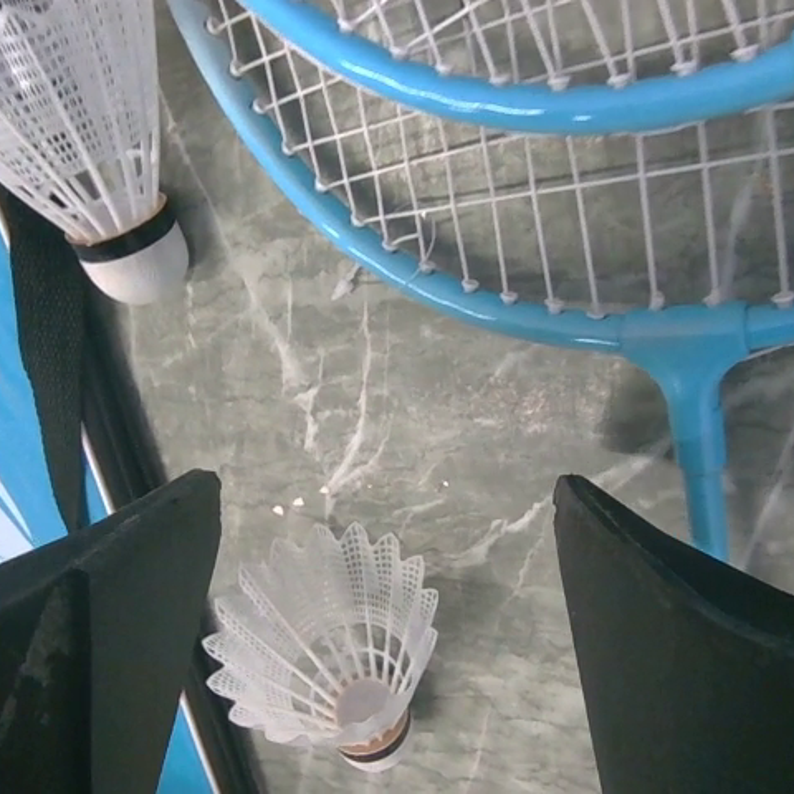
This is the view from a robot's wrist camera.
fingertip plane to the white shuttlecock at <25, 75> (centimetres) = 5.0
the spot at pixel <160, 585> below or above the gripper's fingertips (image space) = below
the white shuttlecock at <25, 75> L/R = left
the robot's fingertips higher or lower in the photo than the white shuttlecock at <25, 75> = lower
